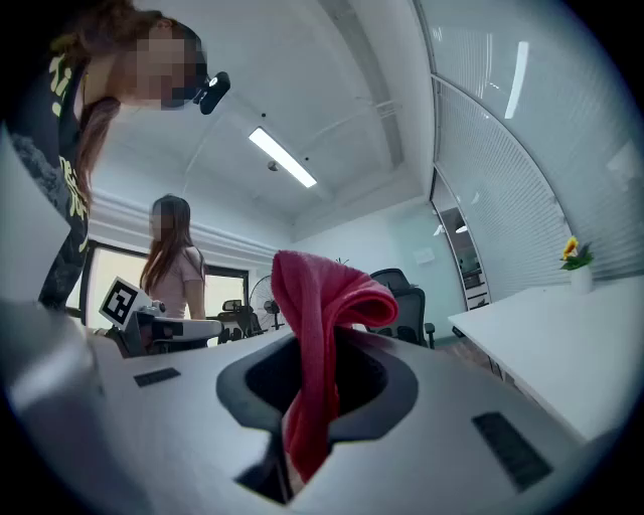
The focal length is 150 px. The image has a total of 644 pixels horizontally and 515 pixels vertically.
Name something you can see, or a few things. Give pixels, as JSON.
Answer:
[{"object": "red cloth", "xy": [320, 302]}]

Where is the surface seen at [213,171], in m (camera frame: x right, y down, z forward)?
(-1.961, -1.499, 2.198)

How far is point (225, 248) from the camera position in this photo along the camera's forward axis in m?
2.409

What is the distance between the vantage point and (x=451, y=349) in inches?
63.52

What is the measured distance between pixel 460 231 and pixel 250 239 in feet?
10.597

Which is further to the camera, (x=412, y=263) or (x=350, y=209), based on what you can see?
(x=350, y=209)

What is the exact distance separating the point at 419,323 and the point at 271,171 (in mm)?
3112

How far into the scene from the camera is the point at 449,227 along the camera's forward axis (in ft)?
6.563

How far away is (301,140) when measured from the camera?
2.113 m

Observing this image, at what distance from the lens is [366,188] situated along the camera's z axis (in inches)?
120.89

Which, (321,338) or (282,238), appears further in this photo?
(282,238)

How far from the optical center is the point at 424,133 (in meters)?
1.334

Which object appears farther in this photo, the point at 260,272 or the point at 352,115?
the point at 260,272

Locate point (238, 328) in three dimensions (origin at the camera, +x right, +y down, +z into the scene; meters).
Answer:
(-1.220, 1.086, 1.931)

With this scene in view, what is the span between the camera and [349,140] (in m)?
2.272

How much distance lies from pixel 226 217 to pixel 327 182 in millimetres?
2202

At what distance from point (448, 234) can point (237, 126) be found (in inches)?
138.76

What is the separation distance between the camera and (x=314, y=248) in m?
3.417
